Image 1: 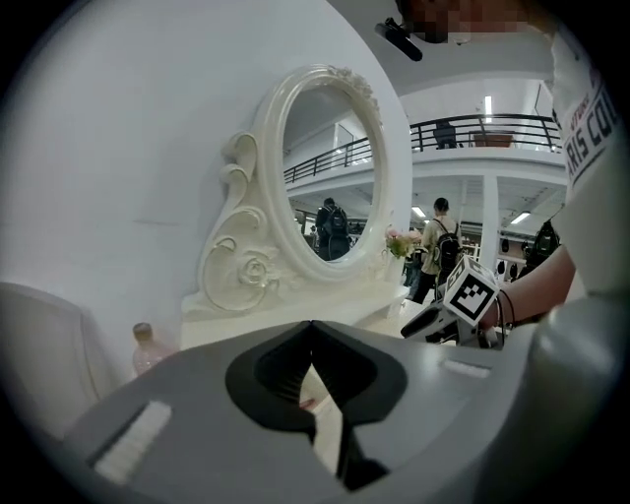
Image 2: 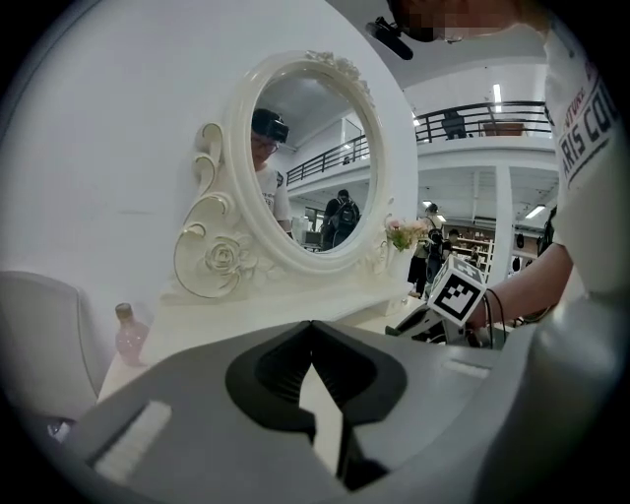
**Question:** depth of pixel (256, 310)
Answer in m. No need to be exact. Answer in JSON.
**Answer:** {"estimate_m": 0.26}

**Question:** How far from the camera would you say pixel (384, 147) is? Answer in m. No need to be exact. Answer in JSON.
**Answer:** {"estimate_m": 0.45}

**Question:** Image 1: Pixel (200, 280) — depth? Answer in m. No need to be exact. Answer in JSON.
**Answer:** {"estimate_m": 0.20}

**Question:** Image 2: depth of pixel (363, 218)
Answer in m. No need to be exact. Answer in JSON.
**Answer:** {"estimate_m": 0.51}

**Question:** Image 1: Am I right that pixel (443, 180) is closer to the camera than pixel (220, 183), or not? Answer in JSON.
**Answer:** {"estimate": false}

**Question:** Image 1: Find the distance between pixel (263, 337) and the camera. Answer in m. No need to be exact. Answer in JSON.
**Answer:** {"estimate_m": 0.08}

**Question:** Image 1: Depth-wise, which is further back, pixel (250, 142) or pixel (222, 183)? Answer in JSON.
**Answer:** {"estimate": "pixel (222, 183)"}

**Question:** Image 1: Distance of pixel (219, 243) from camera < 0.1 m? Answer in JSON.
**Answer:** {"estimate": false}

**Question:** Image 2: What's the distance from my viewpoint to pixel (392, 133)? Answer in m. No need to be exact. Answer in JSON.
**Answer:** {"estimate_m": 0.52}

